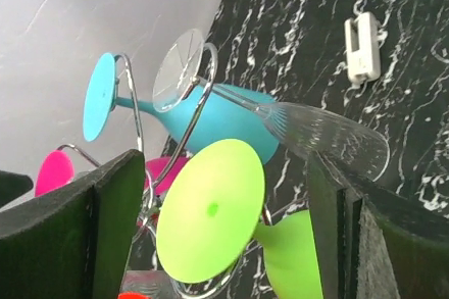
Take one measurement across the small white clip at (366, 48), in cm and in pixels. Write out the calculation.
Real size: about 4.4 cm
Edge pixels: (346, 50), (378, 48)
Apparent size = sqrt((378 - 346)^2 + (50 - 48)^2) = 32 px
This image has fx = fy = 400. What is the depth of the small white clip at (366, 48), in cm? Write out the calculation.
Depth = focal length * real size / apparent size = 400 * 4.4 / 32 = 55.0 cm
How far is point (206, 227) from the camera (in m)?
0.199
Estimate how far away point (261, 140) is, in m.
0.375
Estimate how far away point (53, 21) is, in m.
0.723
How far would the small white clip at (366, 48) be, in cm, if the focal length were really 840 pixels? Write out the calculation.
Depth = focal length * real size / apparent size = 840 * 4.4 / 32 = 115.5 cm
